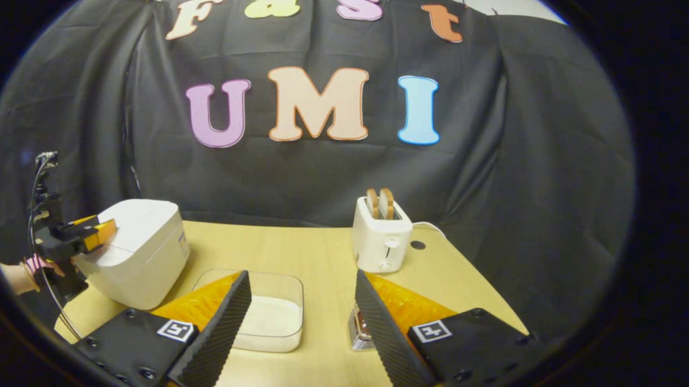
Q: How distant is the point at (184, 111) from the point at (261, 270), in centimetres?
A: 70.2 centimetres.
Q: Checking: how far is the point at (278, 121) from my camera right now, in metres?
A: 0.693 metres.
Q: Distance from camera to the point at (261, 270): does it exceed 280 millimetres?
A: Yes.
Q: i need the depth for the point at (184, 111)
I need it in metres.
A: 0.599 metres.
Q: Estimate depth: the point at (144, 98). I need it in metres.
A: 0.491 metres.
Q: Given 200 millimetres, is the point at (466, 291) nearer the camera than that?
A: No.
